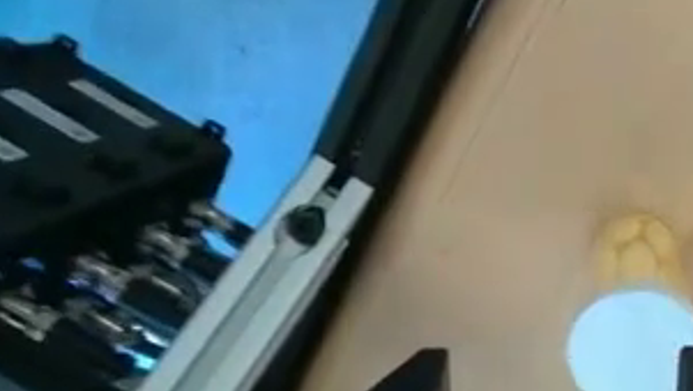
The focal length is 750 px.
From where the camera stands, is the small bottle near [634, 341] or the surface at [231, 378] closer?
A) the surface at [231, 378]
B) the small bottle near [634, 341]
B

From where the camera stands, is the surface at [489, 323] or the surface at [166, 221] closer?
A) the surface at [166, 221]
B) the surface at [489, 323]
B

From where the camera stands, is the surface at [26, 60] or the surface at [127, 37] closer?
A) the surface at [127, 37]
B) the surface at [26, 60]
B

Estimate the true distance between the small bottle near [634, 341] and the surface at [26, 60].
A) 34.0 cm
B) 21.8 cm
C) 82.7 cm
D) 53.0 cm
A

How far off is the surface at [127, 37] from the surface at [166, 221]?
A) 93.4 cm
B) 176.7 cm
A

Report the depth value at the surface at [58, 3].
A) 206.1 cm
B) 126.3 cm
B

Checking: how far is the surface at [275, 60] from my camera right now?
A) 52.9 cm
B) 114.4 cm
B

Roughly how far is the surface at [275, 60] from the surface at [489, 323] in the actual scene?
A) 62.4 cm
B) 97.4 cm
B

